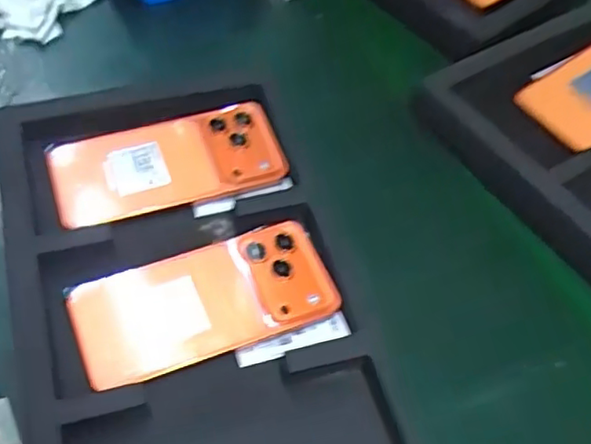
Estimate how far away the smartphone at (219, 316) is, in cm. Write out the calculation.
Edge pixels: (78, 347), (327, 269)
Physical size across the line of sight ≈ 16.9 cm
Apparent size = √((327 - 78)² + (347 - 269)²) = 261 px
Focal length ≈ 590 px
Depth = focal length × physical size / apparent size = 590 × 16.9 / 261 = 38.2 cm
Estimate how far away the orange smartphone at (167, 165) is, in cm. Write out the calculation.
Edge pixels: (53, 193), (278, 140)
Physical size across the line of sight ≈ 17.0 cm
Apparent size = √((278 - 53)² + (193 - 140)²) = 231 px
Depth = focal length × physical size / apparent size = 590 × 17.0 / 231 = 43.4 cm
